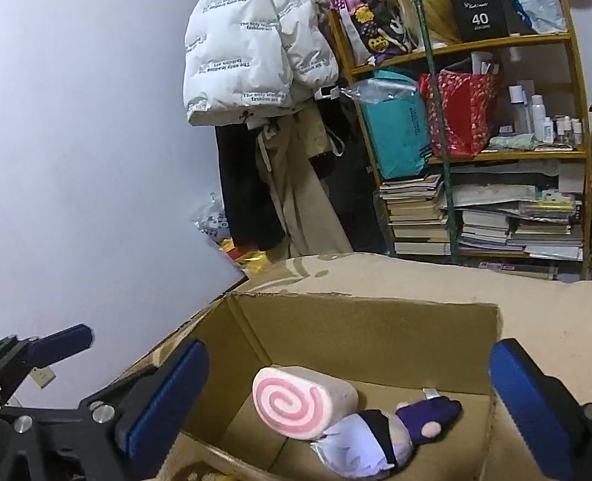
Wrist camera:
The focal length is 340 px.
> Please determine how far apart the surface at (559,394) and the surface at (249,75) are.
About 0.873 m, straight-line.
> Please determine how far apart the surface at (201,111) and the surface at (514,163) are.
About 0.880 m, straight-line.
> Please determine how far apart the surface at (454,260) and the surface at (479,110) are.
About 0.472 m, straight-line.
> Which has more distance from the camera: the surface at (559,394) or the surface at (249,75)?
The surface at (249,75) is more distant.
